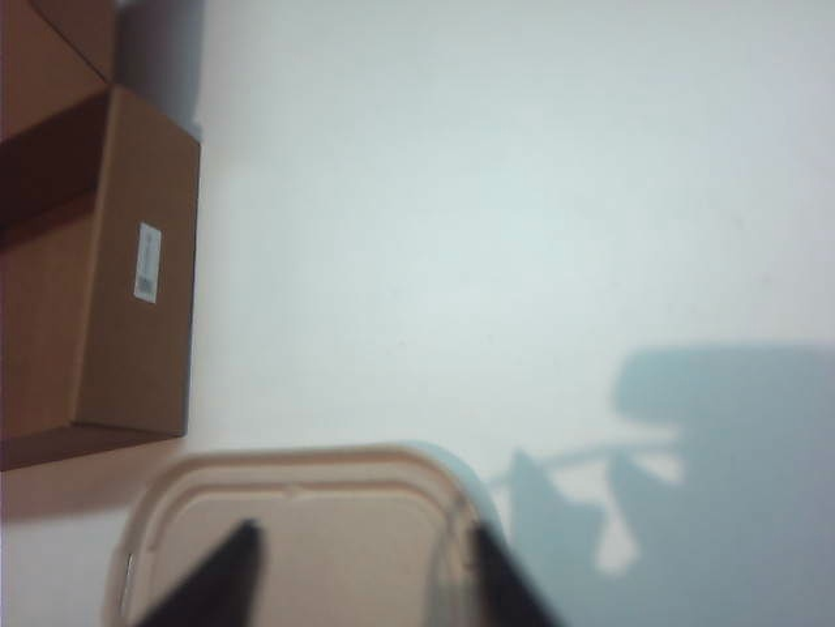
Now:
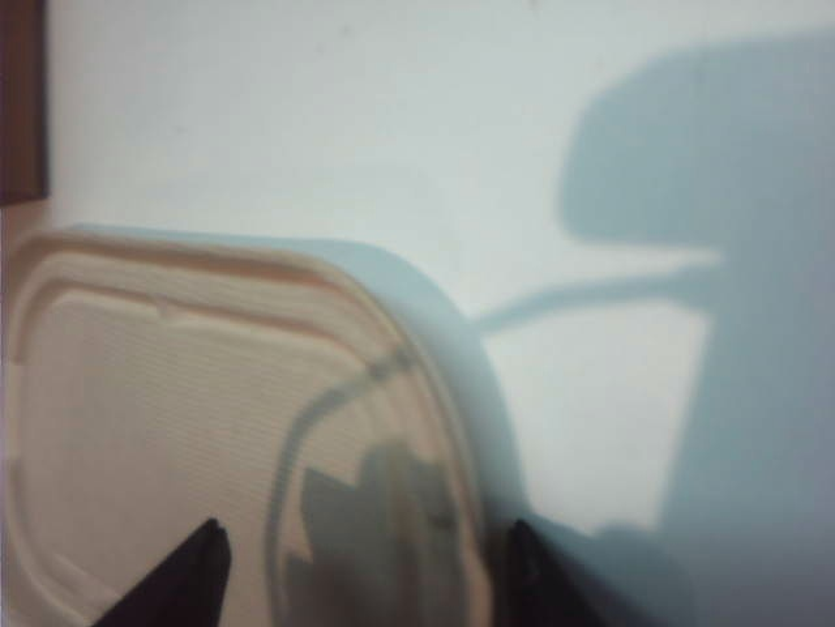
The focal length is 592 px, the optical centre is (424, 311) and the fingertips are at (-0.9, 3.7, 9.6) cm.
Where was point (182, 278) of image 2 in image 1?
[309, 470]
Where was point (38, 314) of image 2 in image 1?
[174, 513]
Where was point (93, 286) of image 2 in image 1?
[230, 486]
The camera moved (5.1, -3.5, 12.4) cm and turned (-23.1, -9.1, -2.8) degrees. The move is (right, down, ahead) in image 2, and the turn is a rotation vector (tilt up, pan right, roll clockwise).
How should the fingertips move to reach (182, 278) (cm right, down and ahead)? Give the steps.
Match in image 1: (309, 470)
Lens distortion: small
Corrected for the turn = (309, 470) rotated by (23.1, 9.1, 2.8) degrees = (406, 223)
Shift in x = 406 − 182 = 224 px
Pixels from centre = 406 − 424 = -18 px
Depth = (focal length × move right − pixels from centre × move ahead) ÷ shift = (592 × 5.1 − (-18) × 12.4) ÷ 224 = (3019.2 − (-223.2)) ÷ 224 = 3242.4 ÷ 224 = 14.5 cm
Right of the camera = (x − centre x) × depth ÷ focal length = (182 − 424) × 14.5 ÷ 592 = -5.9 cm
Down from the camera = (y − centre y) × depth ÷ focal length = (278 − 311) × 14.5 ÷ 592 = -0.8 cm
From the fingertips = (right, down, depth) − fingertips = (-5.9, -0.8, 14.5) − (-0.9, 3.7, 9.6) = (-5.0, -4.5, 4.9) cm
Would closing now pinch that exact spot? no
